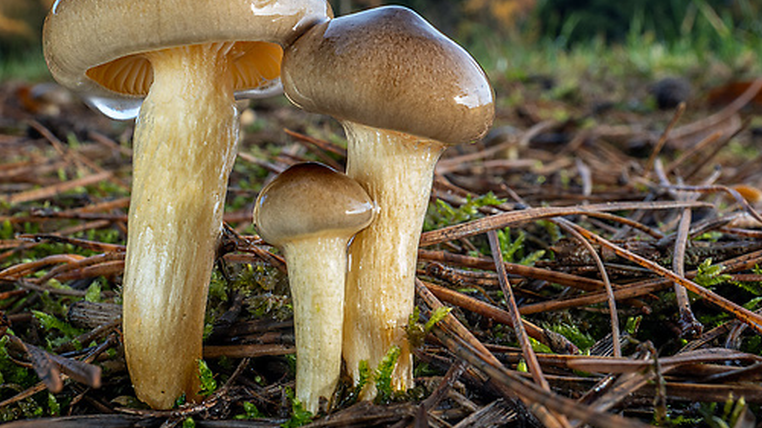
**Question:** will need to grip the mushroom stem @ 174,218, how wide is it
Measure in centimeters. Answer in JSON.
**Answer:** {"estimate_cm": 1.5}

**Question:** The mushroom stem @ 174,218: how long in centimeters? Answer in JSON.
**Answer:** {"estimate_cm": 6.0}

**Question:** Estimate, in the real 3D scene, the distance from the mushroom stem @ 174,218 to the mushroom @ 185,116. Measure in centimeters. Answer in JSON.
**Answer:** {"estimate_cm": 1.7}

